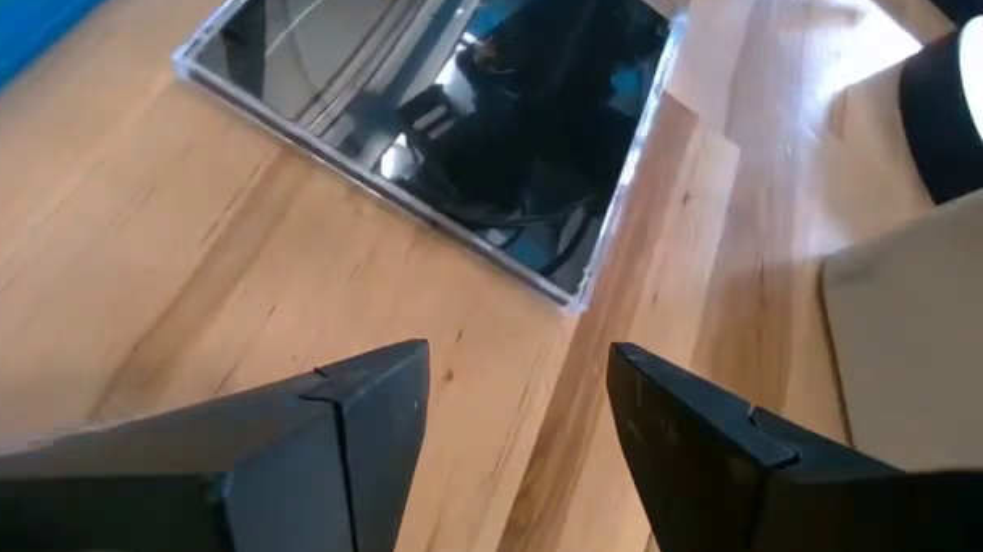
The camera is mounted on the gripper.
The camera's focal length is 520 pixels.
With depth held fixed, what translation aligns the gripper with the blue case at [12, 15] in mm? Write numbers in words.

left: one hundred fourteen millimetres and up: sixty-nine millimetres

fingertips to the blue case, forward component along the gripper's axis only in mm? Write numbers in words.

thirty-two millimetres

